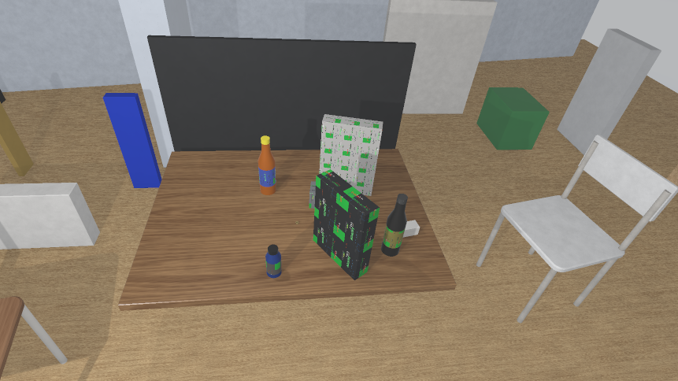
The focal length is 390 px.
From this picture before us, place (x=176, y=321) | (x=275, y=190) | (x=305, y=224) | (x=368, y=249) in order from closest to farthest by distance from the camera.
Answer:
1. (x=368, y=249)
2. (x=305, y=224)
3. (x=275, y=190)
4. (x=176, y=321)

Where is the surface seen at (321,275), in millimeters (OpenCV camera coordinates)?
(-53, 260, 1174)

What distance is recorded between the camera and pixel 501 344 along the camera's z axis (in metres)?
1.929

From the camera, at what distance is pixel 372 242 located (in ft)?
3.624

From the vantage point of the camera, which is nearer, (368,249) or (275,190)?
(368,249)

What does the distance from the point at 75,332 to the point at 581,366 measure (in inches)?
94.96

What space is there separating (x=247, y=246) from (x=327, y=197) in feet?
1.101

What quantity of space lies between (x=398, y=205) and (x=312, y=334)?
104.9cm

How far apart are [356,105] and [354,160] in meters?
0.371

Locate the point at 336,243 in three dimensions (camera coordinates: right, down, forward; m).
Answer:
(-0.007, 0.160, 1.166)

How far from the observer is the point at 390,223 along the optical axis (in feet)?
3.851

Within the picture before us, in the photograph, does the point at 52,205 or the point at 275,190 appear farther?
the point at 52,205

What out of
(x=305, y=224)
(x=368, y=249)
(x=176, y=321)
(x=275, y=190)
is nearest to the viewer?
(x=368, y=249)

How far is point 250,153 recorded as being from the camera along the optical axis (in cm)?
163.4

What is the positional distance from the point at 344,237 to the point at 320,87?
726 millimetres

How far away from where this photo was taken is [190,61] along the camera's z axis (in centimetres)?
144.0

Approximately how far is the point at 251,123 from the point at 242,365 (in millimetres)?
1085

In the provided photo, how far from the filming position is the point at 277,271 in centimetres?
114.2

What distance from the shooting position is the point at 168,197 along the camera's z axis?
138.8 cm

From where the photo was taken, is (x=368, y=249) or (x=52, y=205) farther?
(x=52, y=205)

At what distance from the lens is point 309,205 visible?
1.391m

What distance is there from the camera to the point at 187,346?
5.889 feet

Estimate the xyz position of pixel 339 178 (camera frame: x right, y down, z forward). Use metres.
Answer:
(0.000, -0.035, 1.104)
